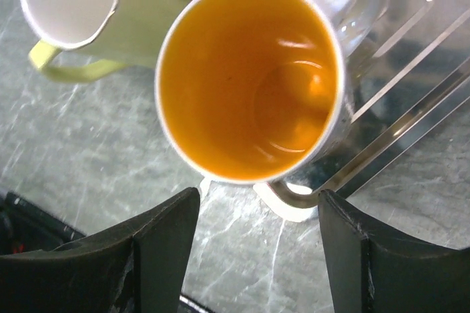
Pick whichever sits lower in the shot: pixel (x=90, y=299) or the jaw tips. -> pixel (x=90, y=299)
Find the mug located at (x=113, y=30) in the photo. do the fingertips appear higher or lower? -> lower
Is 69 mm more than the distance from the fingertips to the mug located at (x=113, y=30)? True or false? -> false
